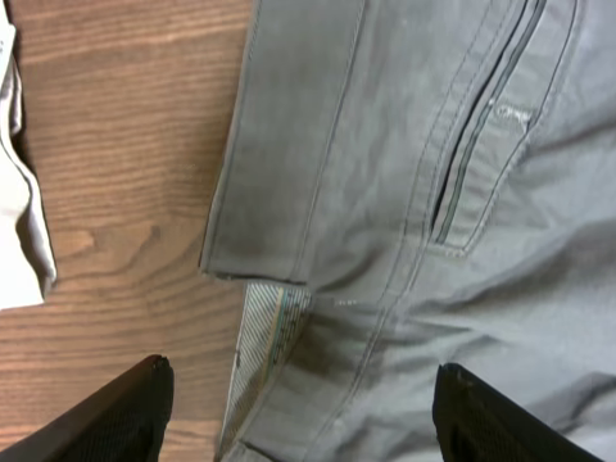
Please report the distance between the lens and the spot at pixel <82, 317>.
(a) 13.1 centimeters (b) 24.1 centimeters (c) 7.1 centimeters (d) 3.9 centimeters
b
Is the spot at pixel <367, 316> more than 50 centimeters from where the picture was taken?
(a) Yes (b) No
b
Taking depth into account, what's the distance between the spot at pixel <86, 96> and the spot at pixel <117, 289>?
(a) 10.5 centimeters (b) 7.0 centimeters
a
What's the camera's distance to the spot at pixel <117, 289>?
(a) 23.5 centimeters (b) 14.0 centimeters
a
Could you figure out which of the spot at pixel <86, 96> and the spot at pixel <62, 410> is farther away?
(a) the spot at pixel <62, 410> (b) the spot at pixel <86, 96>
a
